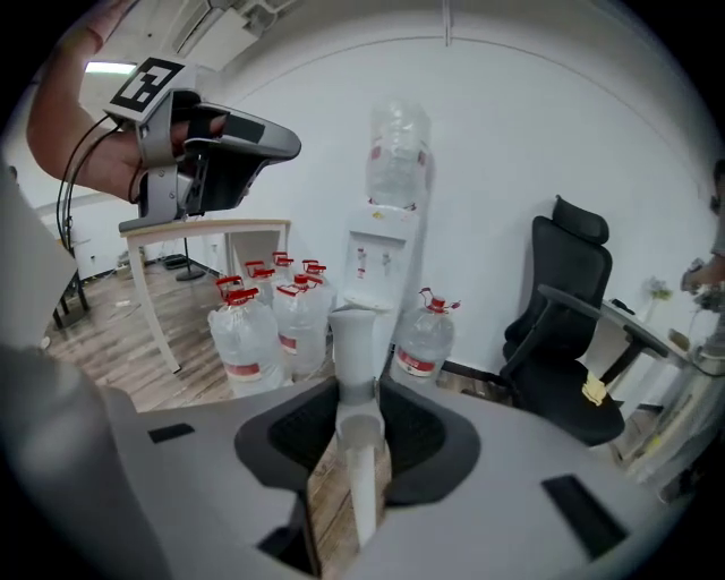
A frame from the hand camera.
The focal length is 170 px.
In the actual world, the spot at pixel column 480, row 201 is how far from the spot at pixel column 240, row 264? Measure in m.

1.935

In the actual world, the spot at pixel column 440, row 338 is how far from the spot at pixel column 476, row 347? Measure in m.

0.392

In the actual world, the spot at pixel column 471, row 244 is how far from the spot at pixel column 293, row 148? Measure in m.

0.840

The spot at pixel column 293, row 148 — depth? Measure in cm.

12.5

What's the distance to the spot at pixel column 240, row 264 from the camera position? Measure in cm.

147.1

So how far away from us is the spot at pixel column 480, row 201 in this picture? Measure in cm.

64.1

